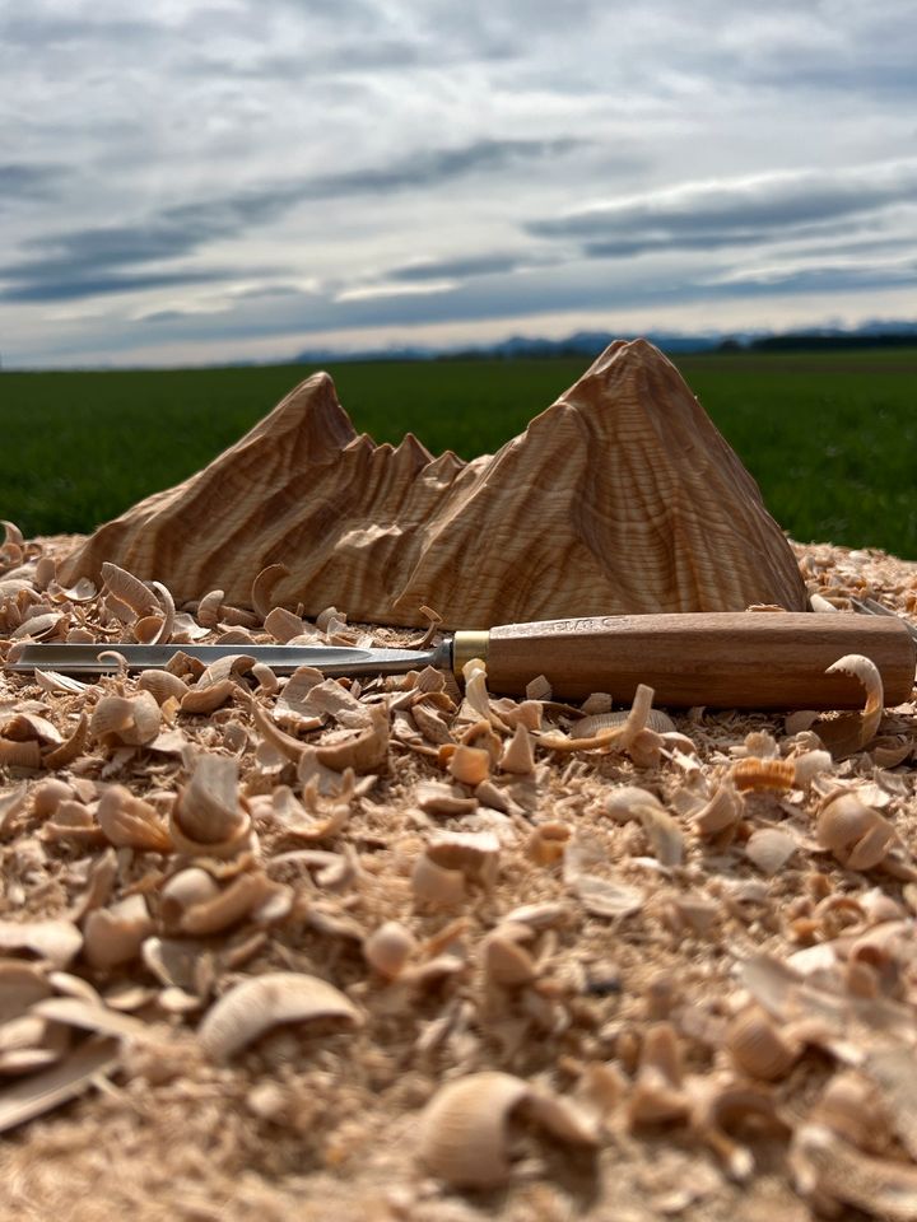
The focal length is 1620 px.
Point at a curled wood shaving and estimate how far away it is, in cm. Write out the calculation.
Position in the image: (269, 1010)
Edges: (198, 1031), (339, 990)
Span in the image = sqrt((339 - 198)**2 + (1031 - 990)**2) = 147 px
Actual span ~ 2.4 cm
Depth = focal length * actual span / span in the image = 1620 * 2.4 / 147 = 26.4 cm
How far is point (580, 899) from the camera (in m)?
0.289
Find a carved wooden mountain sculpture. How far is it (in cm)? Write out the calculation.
Position in the image: (474, 518)
Edges: (71, 554), (759, 503)
Span in the image = sqrt((759 - 71)**2 + (554 - 503)**2) = 690 px
Actual span ~ 19.4 cm
Depth = focal length * actual span / span in the image = 1620 * 19.4 / 690 = 45.5 cm
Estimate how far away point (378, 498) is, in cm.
50.0
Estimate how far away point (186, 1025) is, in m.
0.266
